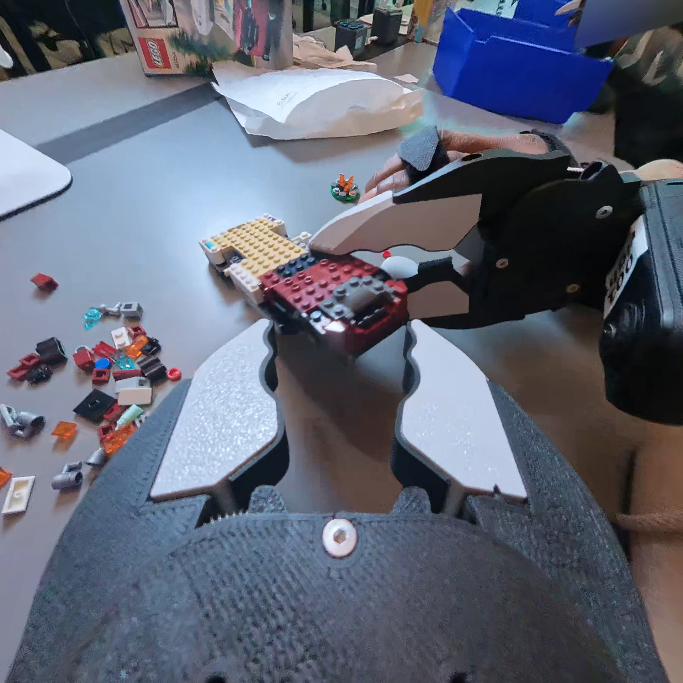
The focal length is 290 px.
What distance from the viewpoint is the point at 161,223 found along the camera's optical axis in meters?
0.261

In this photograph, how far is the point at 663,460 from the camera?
17.1 cm

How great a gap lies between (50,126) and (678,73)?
1.174 metres

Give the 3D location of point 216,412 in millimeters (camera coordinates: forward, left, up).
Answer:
(78, 34, -19)

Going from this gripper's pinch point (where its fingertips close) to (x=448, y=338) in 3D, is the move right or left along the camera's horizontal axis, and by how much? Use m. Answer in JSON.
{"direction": "right", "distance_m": 0.088}

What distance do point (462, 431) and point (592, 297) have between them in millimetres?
139

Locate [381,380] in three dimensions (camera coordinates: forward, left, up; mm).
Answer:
(207, -29, -28)

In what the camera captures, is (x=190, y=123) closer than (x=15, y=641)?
No

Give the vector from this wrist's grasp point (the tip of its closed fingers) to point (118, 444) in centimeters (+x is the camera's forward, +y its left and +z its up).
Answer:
(1.8, 12.6, -6.7)

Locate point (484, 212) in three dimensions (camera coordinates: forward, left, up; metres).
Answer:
(0.137, -0.068, 0.061)

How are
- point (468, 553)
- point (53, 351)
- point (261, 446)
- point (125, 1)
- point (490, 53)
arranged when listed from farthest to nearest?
1. point (490, 53)
2. point (125, 1)
3. point (53, 351)
4. point (261, 446)
5. point (468, 553)

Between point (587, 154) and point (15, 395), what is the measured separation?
2.562ft

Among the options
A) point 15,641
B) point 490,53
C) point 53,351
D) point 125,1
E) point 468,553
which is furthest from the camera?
point 490,53

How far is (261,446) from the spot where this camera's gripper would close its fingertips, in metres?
0.084

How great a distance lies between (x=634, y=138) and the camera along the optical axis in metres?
0.731

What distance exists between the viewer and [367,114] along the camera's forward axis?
0.382 meters

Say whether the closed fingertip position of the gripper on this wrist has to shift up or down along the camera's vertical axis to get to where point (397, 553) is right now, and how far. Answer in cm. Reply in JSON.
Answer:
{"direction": "down", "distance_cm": 4.4}

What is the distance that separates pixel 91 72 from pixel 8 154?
8.70 inches

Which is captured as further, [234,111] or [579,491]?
[234,111]

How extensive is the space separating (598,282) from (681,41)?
96.2cm

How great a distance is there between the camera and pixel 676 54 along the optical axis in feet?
2.042

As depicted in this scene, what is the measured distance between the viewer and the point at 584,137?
0.544 meters

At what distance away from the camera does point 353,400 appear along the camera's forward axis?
197 millimetres

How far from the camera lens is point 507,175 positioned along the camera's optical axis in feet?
0.411

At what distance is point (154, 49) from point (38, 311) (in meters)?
0.422

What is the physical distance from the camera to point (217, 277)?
0.237 meters

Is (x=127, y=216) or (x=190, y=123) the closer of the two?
(x=127, y=216)
